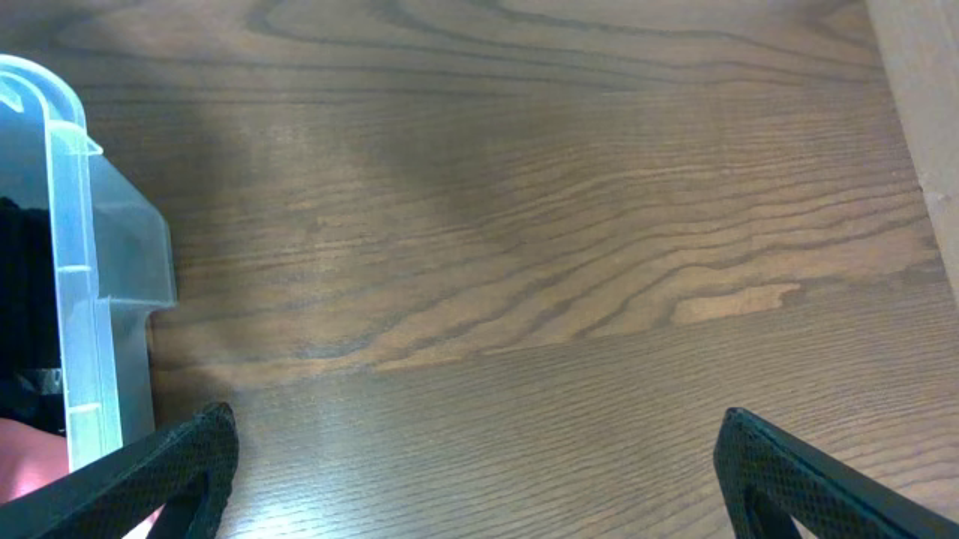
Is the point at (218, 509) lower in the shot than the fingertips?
Yes.
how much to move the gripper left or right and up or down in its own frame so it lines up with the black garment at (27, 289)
Left: 10 inches, down: 2 inches.
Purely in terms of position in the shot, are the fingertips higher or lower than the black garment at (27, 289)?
Lower.
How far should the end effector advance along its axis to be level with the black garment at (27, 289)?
Around 7 inches.
